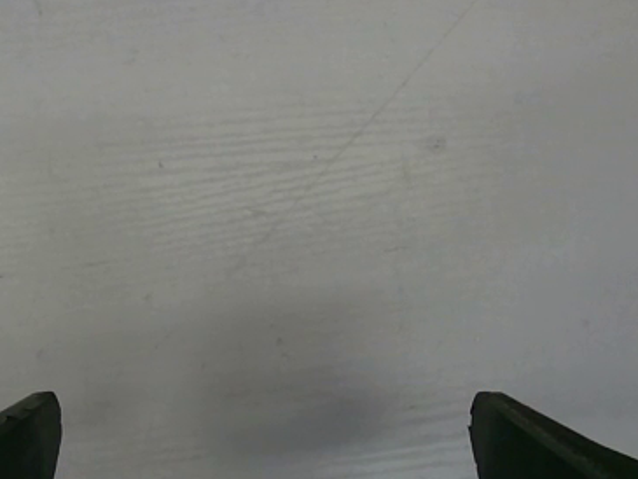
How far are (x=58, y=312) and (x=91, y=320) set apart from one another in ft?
0.04

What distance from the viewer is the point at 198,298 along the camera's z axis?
0.21 m

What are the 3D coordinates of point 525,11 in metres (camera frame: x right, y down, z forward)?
(0.063, -0.069, 0.222)

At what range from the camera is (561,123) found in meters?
0.22

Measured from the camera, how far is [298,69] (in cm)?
21.8

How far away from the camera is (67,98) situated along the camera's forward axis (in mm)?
212

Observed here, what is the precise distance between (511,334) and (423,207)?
4.9 cm

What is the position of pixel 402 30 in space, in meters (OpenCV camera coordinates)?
(0.025, -0.063, 0.220)

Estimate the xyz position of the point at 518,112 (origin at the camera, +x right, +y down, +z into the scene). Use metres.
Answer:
(0.061, -0.039, 0.222)

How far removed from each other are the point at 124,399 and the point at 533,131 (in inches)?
6.03

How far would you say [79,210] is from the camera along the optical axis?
212 millimetres

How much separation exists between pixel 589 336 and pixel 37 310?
0.576ft

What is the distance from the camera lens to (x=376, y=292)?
0.22 metres

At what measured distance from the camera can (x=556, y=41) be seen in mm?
223

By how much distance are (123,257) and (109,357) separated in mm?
32

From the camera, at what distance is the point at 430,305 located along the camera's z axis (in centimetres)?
21.9

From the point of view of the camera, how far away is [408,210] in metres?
0.22
